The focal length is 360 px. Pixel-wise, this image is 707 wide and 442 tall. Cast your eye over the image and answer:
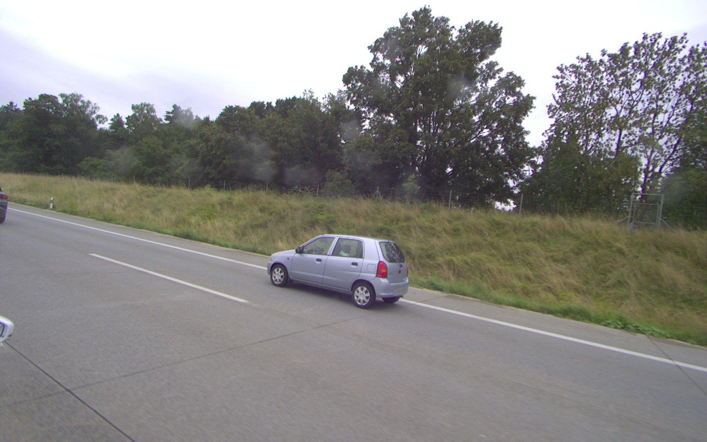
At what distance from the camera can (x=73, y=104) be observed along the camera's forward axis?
79624mm

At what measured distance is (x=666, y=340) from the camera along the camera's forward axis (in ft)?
28.2

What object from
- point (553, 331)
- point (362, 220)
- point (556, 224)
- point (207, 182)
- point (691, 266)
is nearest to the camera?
point (553, 331)

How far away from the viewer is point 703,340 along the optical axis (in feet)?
29.9

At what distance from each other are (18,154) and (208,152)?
63.0m

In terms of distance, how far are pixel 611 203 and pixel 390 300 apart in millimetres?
27050

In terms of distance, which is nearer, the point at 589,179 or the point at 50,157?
the point at 589,179

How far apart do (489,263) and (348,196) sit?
1584cm

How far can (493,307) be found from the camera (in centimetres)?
994

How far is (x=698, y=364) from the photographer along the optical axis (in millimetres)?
6609

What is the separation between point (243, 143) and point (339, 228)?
22.9 meters

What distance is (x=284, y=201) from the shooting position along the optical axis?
25.6 metres

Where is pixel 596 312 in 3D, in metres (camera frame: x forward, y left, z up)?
(10.50, -6.98, -2.28)

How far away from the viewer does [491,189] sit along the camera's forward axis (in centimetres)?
3001

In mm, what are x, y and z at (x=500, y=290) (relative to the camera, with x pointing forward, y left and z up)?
(14403, -5764, -2287)

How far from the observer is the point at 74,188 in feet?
136

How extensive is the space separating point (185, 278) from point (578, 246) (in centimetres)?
1562

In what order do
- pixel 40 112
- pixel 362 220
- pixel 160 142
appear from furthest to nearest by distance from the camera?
pixel 40 112 → pixel 160 142 → pixel 362 220

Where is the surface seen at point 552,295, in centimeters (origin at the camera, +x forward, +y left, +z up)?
(1310, -712, -226)

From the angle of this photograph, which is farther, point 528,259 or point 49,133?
point 49,133

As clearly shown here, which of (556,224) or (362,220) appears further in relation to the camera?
(362,220)

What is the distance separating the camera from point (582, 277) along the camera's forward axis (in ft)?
47.4

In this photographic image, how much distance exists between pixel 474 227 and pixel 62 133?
93.9 m
